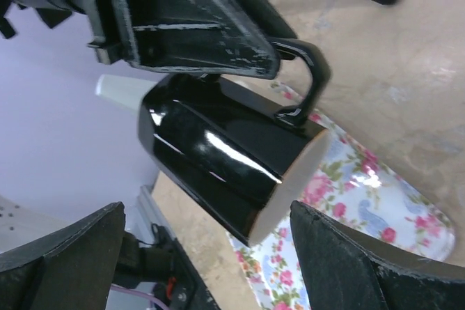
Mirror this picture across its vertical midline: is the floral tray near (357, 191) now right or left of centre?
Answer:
left
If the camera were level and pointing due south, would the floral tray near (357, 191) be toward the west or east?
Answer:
west
